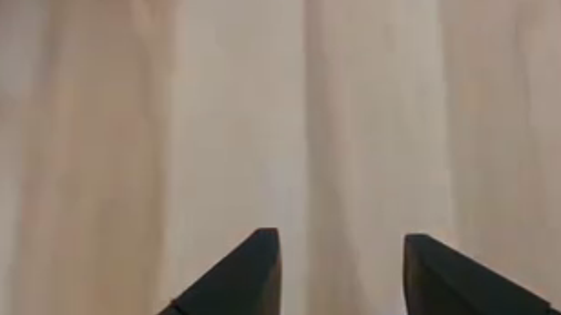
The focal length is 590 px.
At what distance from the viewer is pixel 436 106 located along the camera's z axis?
0.633 ft

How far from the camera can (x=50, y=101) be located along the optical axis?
0.189 meters

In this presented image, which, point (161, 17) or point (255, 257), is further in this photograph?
point (161, 17)

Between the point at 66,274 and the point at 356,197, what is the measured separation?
90mm

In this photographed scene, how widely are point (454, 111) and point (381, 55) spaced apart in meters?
0.030

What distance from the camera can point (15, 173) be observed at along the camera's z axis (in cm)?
18.2

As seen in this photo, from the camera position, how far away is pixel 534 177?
0.188 metres

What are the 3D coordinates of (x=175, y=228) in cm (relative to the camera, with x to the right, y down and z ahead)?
(-3.2, 2.2, 18.0)

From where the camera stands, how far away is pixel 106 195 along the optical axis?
181 millimetres

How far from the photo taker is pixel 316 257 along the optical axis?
17.9cm

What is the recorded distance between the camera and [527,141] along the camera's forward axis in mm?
191

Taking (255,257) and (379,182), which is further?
(379,182)

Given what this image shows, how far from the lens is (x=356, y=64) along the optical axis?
0.643 ft

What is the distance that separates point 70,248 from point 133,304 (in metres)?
0.026

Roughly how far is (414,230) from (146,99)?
0.094m

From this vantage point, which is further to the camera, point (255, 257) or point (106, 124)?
point (106, 124)

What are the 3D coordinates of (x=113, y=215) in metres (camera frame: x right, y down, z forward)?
(-0.051, 0.018, 0.180)

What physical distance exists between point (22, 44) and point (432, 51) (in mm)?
136

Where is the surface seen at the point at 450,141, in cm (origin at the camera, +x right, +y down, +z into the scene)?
(5.5, -0.5, 19.0)

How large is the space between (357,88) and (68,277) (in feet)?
0.352

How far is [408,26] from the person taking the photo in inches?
7.88
